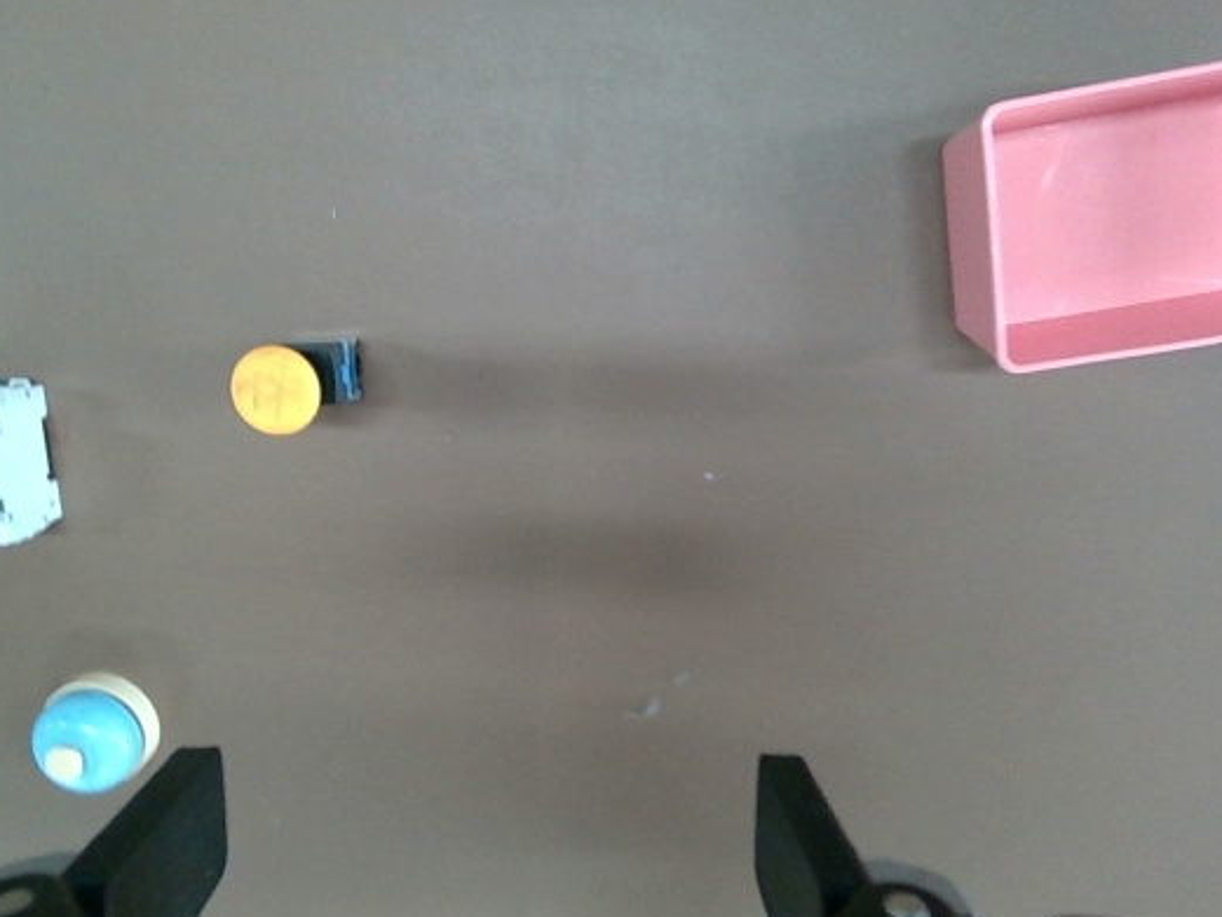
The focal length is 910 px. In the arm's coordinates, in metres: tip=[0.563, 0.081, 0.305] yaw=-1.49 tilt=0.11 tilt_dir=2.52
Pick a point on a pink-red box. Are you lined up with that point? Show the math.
Pink-red box: pixel (1127, 207)
Going straight down, the gripper lands at: (576, 440)
Offset right in the image ≈ 0.261 m
Offset up in the image ≈ 0.112 m
Image right, in the arm's axes = (cos(yaw), sin(yaw)) = (cos(-1.49), sin(-1.49)) = (0.081, -0.997)
Image up, in the arm's axes = (-sin(yaw), cos(yaw)) = (0.997, 0.081)
Move = offset right × image right + offset up × image up = 0.261 × (0.081, -0.997) + 0.112 × (0.997, 0.081) = (0.133, -0.251) m
Target = tip + move = (0.563, 0.081) + (0.133, -0.251) = (0.696, -0.170) m
Length of the move = √(0.133² + (-0.251)²) = 0.284 m
Lined up (within 0.02 m)? 0.284 ≥ 0.02, so no
